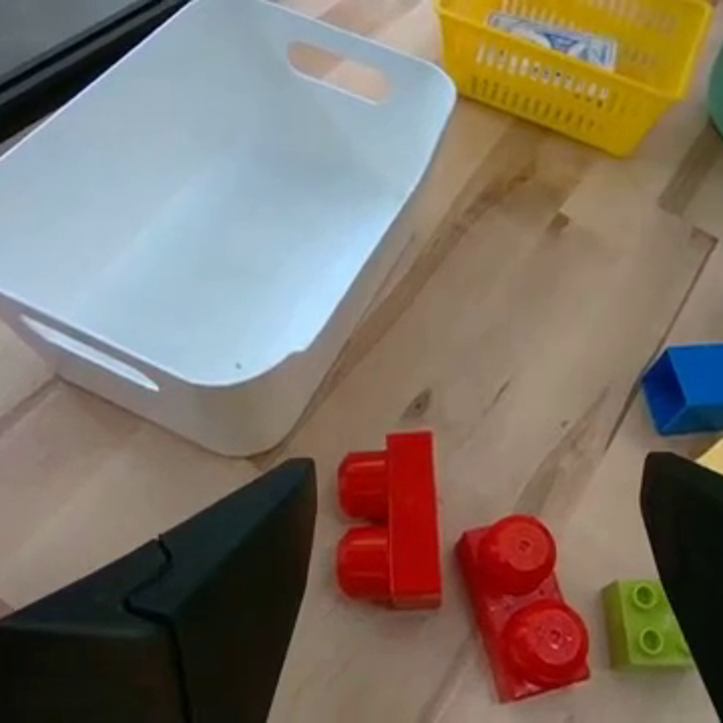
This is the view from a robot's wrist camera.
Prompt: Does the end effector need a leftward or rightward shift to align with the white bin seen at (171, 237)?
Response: Left.

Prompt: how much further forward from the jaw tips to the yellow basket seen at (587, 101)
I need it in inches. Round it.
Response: 12 in.

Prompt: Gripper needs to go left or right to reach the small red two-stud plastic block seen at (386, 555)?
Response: Left.

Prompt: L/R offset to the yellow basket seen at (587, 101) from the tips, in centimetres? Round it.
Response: 9 cm to the right.

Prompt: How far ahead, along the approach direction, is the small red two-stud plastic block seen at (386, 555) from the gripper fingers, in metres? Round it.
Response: 0.11 m.

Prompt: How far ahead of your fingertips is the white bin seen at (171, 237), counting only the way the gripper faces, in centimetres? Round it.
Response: 24 cm.

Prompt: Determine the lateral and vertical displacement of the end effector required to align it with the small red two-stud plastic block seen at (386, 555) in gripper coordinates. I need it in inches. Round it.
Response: 1 in to the left, then 4 in down.

